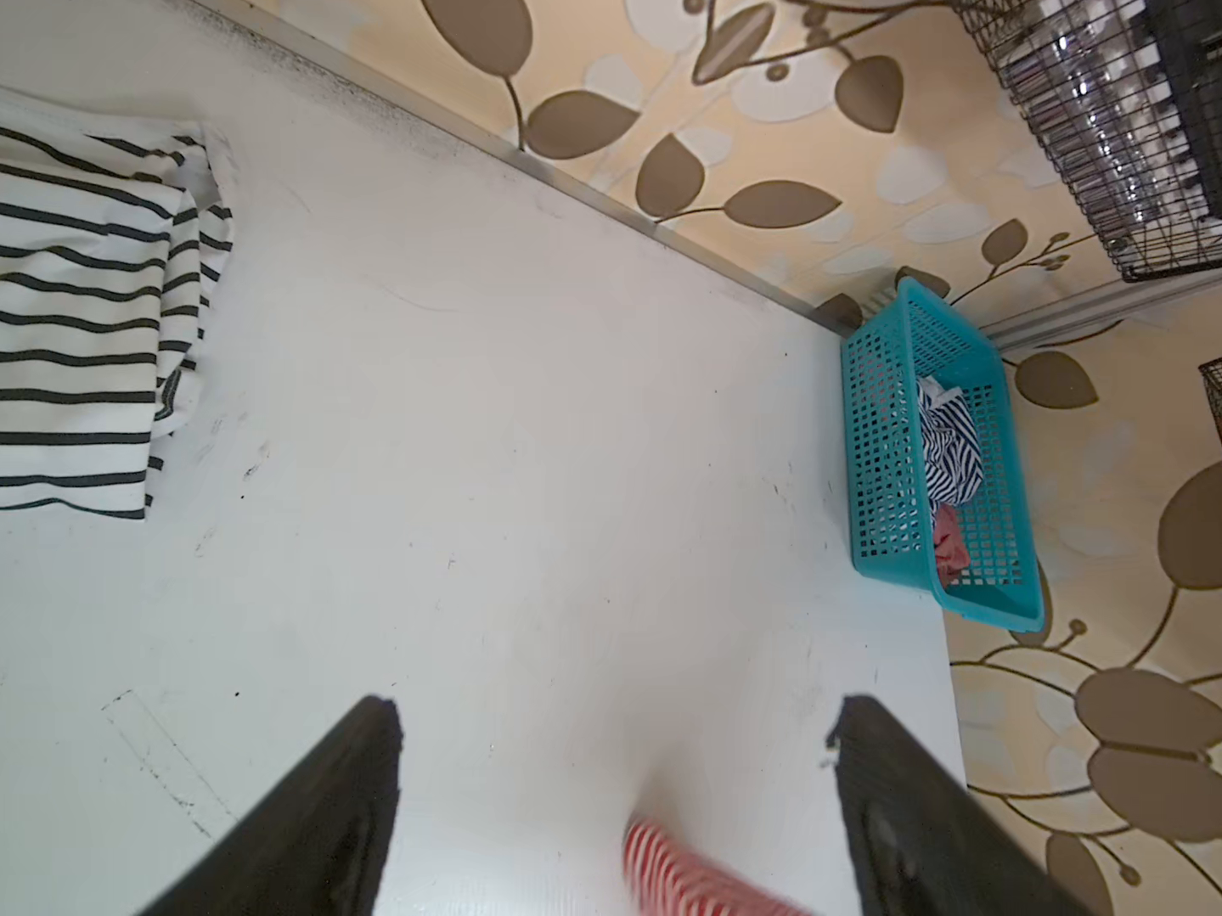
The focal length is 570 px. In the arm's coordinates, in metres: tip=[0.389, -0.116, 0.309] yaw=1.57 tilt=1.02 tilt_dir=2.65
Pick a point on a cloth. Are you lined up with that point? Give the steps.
Cloth: pixel (19, 231)
Going straight down, the gripper lands at: (282, 679)
Offset right in the image ≈ -0.151 m
Offset up in the image ≈ 0.185 m
Image right, in the arm's axes = (cos(yaw), sin(yaw)) = (cos(1.57), sin(1.57)) = (0.001, 1.000)
Image up, in the arm's axes = (-sin(yaw), cos(yaw)) = (-1.000, 0.001)
Move = offset right × image right + offset up × image up = -0.151 × (0.001, 1.000) + 0.185 × (-1.000, 0.001) = (-0.185, -0.151) m
Goal = tip + move = (0.389, -0.116) + (-0.185, -0.151) = (0.204, -0.267) m
Length of the move = √((-0.185)² + (-0.151)²) = 0.239 m
Lined up (within 0.02 m)? 0.239 ≥ 0.02, so no
